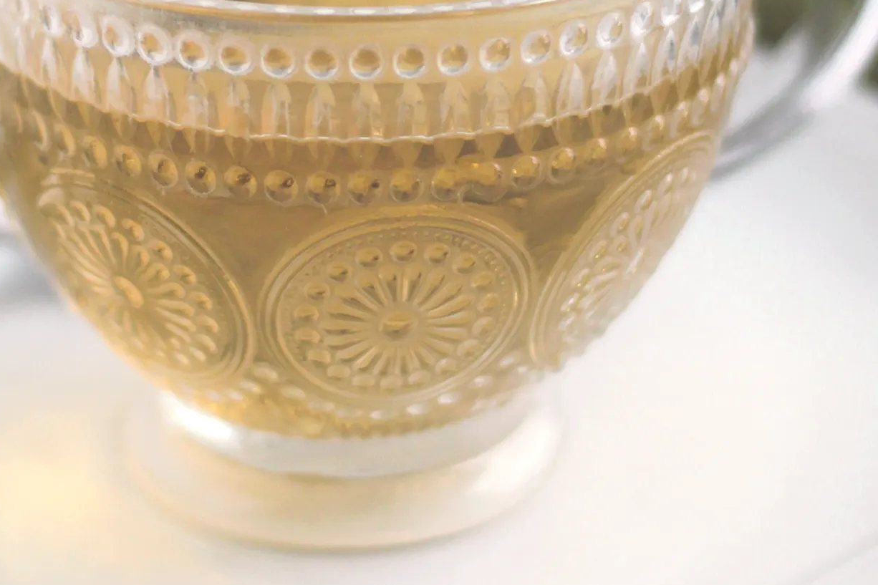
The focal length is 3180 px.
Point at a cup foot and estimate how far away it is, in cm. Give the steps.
Pixel: (343, 475)
Endpoints: (134, 478), (548, 469)
Span in pixels = sqrt((548 - 134)^2 + (478 - 469)^2) = 414 px
True span ≈ 4.5 cm
Distance = focal length * true span / span in pixels = 3180 * 4.5 / 414 = 34.6 cm
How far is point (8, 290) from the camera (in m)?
0.387
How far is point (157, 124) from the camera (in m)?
0.324
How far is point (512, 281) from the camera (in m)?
0.330
